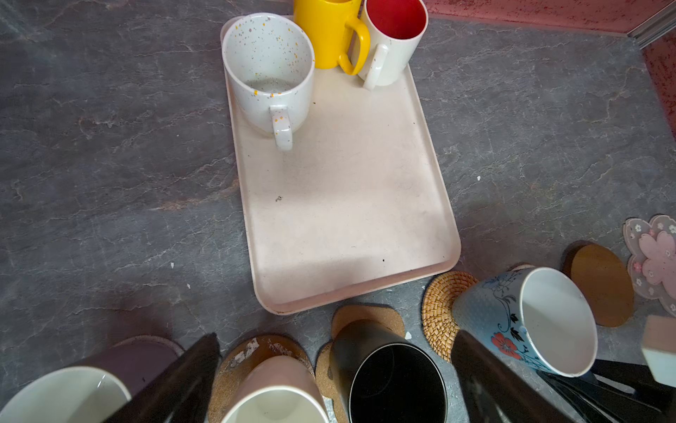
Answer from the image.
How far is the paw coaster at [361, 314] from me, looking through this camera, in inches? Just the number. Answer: 11.3
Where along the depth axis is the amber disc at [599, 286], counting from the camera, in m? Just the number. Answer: 0.347
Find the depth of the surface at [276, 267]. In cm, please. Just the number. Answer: 28.5
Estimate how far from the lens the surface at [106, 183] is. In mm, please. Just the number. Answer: 276
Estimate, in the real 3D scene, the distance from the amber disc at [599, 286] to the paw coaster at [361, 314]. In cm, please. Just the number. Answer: 36.0
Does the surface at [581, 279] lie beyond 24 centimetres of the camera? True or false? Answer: true
